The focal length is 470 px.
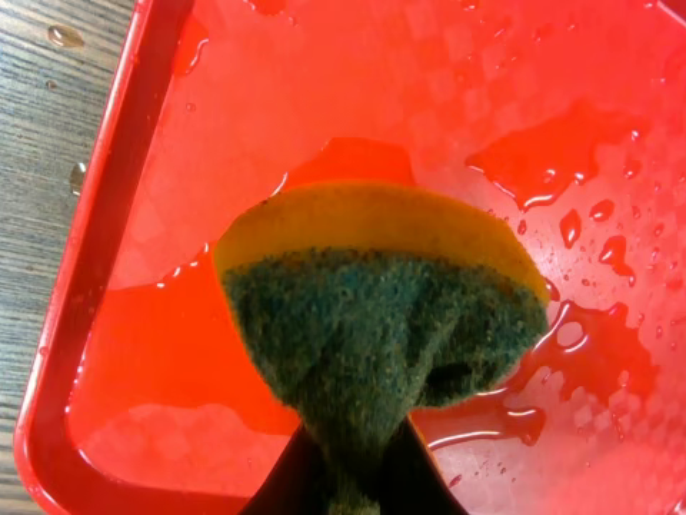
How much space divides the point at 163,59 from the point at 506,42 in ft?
0.425

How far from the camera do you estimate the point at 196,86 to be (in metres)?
0.158

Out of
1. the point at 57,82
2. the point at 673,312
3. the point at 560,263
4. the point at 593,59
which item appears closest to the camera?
the point at 57,82

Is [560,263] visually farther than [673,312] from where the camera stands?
No

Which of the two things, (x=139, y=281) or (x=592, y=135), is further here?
(x=592, y=135)

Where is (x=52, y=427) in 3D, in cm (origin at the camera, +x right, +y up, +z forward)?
(-10.6, -6.2, 17.1)

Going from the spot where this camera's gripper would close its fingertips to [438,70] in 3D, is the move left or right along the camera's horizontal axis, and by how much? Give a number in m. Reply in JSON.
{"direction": "right", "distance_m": 0.035}

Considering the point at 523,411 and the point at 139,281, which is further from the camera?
the point at 523,411

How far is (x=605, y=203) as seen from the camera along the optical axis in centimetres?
21.7

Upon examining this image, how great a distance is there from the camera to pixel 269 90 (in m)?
0.165

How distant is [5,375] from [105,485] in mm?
56

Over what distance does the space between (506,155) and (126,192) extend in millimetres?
150

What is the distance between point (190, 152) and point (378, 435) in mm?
124

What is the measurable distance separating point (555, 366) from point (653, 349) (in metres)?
0.068

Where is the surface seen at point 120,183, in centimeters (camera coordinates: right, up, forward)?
(-7.4, 2.4, 15.6)

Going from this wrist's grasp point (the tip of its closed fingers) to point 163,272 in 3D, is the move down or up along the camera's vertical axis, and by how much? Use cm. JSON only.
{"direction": "up", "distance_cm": 2.9}

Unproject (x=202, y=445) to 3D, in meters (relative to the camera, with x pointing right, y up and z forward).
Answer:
(-0.057, -0.077, 0.191)

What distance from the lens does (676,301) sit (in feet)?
0.803

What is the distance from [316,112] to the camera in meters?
0.171

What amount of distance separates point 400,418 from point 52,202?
0.145m

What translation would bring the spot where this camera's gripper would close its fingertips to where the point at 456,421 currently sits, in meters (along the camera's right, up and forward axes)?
(0.053, -0.045, 0.128)

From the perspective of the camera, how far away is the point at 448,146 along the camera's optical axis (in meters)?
0.189

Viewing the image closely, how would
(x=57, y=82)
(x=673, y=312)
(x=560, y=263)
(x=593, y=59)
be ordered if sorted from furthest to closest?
(x=673, y=312), (x=560, y=263), (x=593, y=59), (x=57, y=82)

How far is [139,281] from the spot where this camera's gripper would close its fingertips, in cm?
10.9

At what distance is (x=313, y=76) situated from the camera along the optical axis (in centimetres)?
16.8

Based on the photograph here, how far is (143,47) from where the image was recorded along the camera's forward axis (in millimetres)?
145

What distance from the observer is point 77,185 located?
16.1 cm
